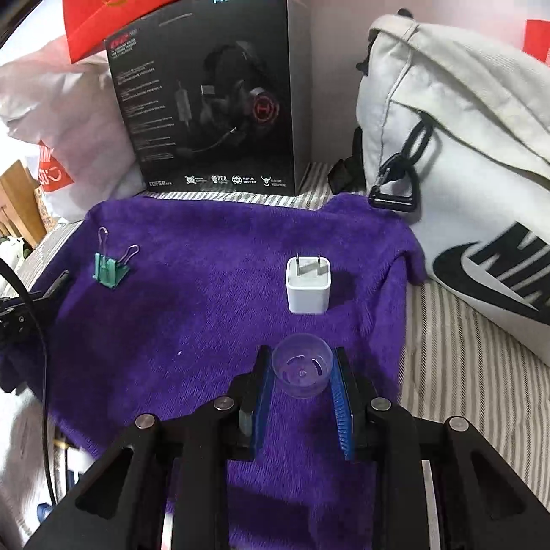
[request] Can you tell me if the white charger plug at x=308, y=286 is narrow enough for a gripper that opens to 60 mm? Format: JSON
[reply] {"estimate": true}
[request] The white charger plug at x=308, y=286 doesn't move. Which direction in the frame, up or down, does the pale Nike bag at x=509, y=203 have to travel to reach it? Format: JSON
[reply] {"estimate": "down"}
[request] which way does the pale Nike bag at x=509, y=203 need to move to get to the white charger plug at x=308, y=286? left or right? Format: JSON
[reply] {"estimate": "left"}
